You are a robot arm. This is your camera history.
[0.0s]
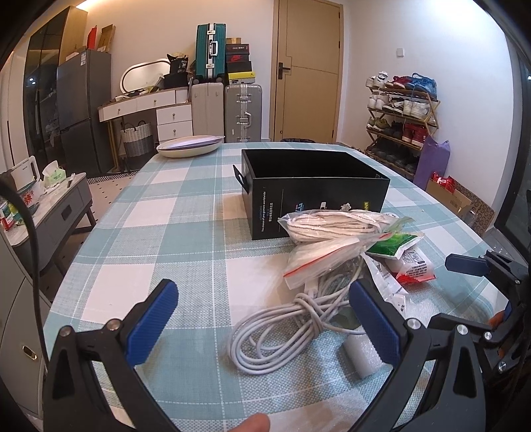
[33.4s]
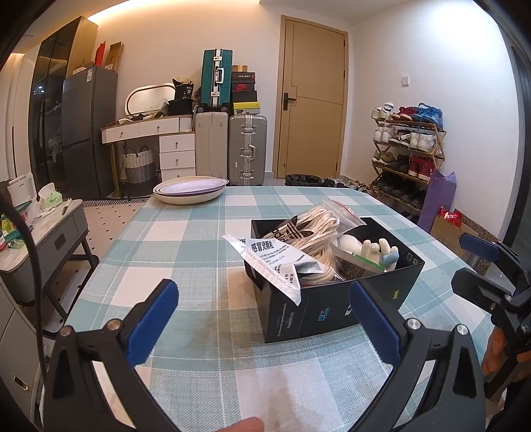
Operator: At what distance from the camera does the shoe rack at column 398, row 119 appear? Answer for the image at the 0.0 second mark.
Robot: 1362mm.
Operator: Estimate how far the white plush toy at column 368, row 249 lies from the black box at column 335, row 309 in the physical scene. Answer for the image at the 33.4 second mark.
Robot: 92mm.
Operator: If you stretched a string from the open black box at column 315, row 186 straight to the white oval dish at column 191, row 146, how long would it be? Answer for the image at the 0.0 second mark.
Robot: 379mm.
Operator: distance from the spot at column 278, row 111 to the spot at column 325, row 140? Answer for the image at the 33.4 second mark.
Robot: 727mm.
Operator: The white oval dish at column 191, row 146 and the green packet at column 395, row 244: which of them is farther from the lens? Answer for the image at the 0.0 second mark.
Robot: The white oval dish.
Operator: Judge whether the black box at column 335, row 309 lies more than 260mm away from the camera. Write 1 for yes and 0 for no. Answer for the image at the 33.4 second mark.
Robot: 0
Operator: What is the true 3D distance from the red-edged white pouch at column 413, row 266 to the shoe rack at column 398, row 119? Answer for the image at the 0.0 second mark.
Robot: 1847mm.
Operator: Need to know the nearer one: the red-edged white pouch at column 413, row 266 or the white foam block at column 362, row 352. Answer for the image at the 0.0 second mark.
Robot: The white foam block.
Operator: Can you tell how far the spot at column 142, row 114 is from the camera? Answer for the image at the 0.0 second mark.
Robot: 1721mm.
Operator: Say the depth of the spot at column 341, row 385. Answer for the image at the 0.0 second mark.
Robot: 98mm.
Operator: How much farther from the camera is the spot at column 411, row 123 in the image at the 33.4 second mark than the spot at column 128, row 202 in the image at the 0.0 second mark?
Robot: 818mm.
